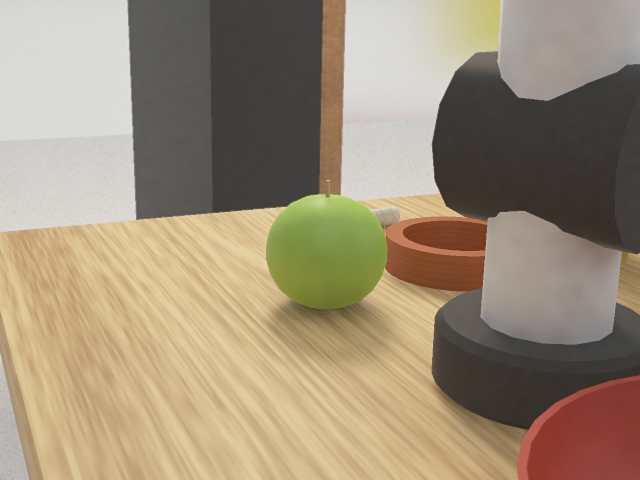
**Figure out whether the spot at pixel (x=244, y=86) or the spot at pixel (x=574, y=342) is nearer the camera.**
the spot at pixel (x=574, y=342)

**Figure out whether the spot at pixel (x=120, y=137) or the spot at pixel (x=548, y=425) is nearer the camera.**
the spot at pixel (x=548, y=425)

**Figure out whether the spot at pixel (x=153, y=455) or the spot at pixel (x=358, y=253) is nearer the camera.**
the spot at pixel (x=153, y=455)

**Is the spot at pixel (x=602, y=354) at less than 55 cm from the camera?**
yes

